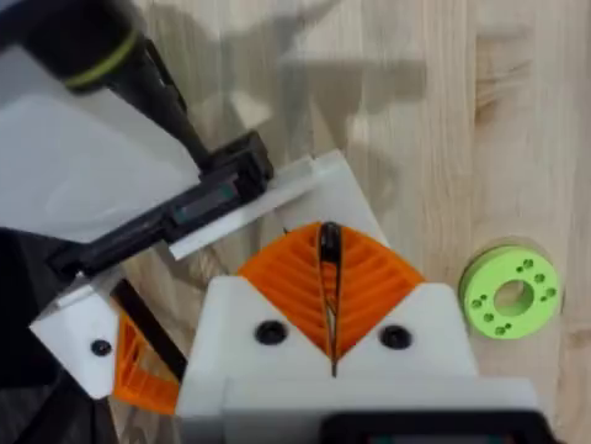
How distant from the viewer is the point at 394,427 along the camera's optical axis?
0.092 m

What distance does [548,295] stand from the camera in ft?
1.306

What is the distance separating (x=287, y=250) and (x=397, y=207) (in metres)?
0.252

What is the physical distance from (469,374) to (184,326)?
14.12 inches

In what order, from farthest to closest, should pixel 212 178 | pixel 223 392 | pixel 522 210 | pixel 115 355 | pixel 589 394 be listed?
pixel 589 394, pixel 522 210, pixel 115 355, pixel 212 178, pixel 223 392

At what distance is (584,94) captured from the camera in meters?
0.362

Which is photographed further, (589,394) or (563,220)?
(589,394)

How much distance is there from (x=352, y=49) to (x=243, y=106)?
99mm

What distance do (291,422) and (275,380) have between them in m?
0.011

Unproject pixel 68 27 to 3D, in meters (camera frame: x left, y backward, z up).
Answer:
(0.039, -0.080, 0.034)

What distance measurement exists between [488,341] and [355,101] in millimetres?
265

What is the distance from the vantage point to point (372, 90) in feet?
1.190

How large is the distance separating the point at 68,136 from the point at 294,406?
94mm

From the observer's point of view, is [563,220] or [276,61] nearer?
[276,61]

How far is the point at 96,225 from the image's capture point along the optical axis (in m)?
0.180

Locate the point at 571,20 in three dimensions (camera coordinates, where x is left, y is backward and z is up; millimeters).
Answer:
(-221, -345, 161)

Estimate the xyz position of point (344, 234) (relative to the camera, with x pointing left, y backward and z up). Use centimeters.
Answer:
(-1.8, -16.7, -0.5)

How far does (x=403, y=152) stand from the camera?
378 millimetres

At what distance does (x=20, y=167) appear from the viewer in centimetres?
13.0

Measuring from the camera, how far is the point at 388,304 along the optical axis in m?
0.132

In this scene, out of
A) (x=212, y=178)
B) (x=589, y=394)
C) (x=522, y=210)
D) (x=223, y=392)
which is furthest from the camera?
(x=589, y=394)

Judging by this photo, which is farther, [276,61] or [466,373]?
[276,61]

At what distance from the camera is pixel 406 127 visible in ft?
1.219
